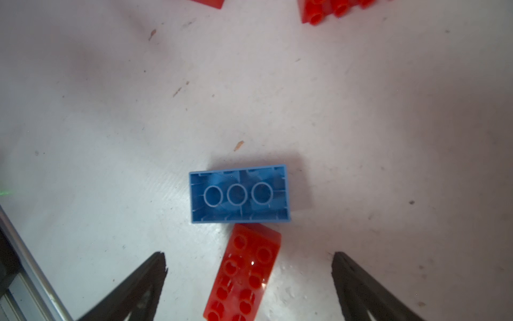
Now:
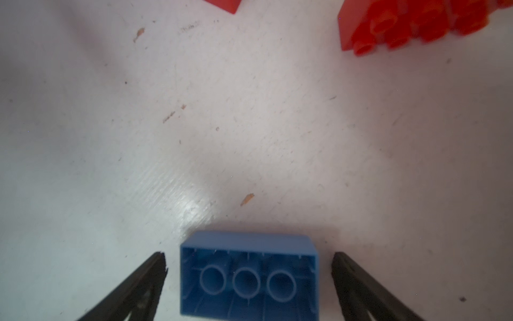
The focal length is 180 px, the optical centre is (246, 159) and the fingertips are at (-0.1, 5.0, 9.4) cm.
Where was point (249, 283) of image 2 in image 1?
[239, 196]
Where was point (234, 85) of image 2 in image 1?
[224, 61]
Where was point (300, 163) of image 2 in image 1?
[276, 113]
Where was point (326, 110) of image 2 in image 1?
[293, 70]
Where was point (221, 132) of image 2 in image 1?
[216, 97]
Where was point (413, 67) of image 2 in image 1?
[357, 27]
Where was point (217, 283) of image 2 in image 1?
[216, 199]
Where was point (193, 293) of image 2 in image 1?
[200, 208]
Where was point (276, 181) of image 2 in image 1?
[259, 129]
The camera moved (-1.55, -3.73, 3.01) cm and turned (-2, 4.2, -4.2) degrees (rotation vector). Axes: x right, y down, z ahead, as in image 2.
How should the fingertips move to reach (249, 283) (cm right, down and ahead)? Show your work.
In image 1: (239, 196)
Lens distortion: small
Without the rotation = (239, 196) rotated by (2, -4.2, 4.2) degrees = (223, 189)
Disparity in y = 189 - 283 = -94 px
Pixels from centre = 189 - 159 = 30 px
Depth = (focal length * move down - pixels from centre * move ahead) / disparity = (180 * (-3.73) - 30 * 3.01) / (-94) = (-671.4 - 90.3) / (-94) = -761.7 / (-94) = 8.1 cm
Right of the camera: about 0.1 cm
Down from the camera: about 5.2 cm
From the fingertips = (right, down, depth) - fingertips = (0.1, 5.2, 8.1) - (-0.1, 5.0, 9.4) = (0.2, 0.2, -1.3) cm
Would the fingertips close on that exact spot? yes
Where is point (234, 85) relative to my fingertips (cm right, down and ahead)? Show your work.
In image 1: (224, 61)
Lens distortion: small, but non-square pixels can throw off triangulation
Depth by eye: about 10.7 cm
Right of the camera: about -0.7 cm
Down from the camera: about -4.1 cm
From the fingertips = (right, down, depth) - fingertips = (-0.7, -4.1, 10.7) - (-0.1, 5.0, 9.4) = (-0.6, -9.1, 1.3) cm
Would the fingertips close on that exact spot? no
